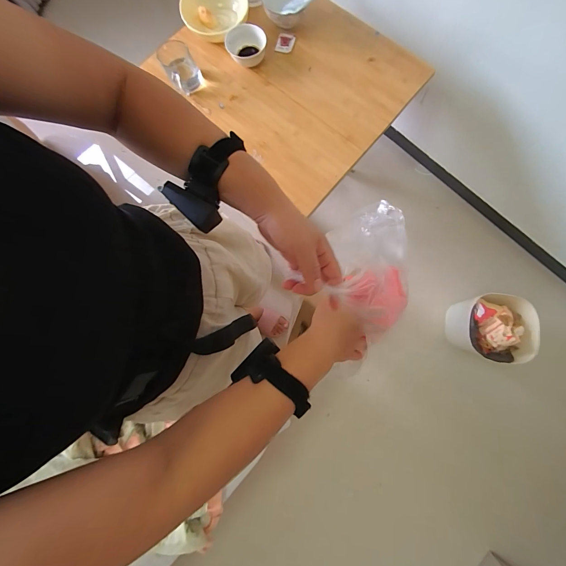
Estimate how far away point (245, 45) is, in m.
0.815
